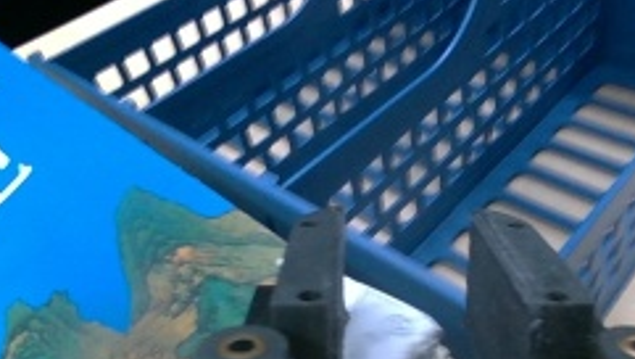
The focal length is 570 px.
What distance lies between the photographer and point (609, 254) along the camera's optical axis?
0.189 m

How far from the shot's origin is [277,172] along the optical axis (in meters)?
0.302

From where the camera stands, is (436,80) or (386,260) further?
(436,80)

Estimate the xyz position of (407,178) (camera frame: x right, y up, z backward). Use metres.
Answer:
(0.037, 0.000, -0.231)

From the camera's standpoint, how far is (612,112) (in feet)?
1.025

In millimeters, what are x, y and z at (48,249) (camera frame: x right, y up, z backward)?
(-68, -18, -149)

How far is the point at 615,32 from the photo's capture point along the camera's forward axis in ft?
1.062

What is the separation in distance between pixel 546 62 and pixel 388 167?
12.5cm

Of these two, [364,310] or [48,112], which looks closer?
[364,310]

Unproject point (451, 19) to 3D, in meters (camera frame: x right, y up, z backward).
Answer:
(0.085, 0.100, -0.362)

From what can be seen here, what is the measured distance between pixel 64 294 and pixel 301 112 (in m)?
0.176

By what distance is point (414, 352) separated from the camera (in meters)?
0.103

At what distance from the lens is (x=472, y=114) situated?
0.832 feet

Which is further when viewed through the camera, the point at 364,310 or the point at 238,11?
the point at 238,11

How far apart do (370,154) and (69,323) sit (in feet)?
0.377

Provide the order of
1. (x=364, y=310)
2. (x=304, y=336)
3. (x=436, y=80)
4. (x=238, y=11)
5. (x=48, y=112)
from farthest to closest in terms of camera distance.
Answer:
(x=238, y=11) > (x=436, y=80) > (x=48, y=112) > (x=364, y=310) > (x=304, y=336)

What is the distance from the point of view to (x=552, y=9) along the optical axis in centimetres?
26.9

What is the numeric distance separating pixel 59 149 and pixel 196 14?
184 mm

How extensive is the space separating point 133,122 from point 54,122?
0.144 feet

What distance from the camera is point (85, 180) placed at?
0.158m

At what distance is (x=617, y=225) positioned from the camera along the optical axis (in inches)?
6.92

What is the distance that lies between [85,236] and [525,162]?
0.221 metres

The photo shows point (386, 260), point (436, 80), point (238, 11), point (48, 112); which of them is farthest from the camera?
point (238, 11)
